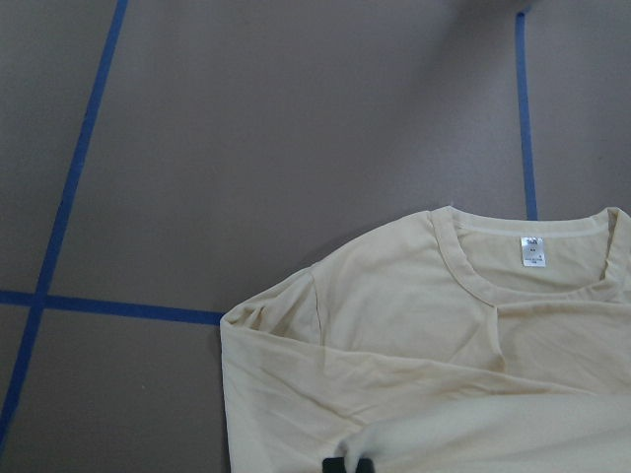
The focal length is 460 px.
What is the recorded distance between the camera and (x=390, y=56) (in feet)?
1.478

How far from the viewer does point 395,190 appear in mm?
406

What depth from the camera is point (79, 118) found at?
15.65 inches

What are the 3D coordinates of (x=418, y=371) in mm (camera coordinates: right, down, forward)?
(80, 104, 357)

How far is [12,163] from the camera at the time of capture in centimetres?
37.9

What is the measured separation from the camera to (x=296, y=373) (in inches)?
13.76

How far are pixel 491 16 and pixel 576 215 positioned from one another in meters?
0.227

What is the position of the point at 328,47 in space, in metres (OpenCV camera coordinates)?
(0.012, -0.187, 0.447)

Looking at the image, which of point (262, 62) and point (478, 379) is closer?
point (478, 379)

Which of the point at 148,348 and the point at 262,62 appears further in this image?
the point at 262,62

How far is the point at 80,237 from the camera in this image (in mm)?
366

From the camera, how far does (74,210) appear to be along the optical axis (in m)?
0.372

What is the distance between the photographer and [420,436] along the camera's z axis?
8.61 inches

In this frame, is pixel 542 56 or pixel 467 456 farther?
pixel 542 56

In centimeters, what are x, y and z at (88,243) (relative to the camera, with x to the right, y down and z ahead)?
(-18.1, 0.4, 36.5)

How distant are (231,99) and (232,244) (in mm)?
140

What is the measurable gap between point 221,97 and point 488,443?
0.346 meters

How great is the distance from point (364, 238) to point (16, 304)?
10.83 inches

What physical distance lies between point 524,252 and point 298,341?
0.210 metres

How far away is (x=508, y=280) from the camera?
389mm

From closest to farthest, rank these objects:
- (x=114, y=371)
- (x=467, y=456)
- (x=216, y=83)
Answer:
(x=467, y=456) < (x=114, y=371) < (x=216, y=83)

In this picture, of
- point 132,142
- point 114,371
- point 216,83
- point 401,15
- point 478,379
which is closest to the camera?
point 114,371

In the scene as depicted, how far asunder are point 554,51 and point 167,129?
0.396 metres
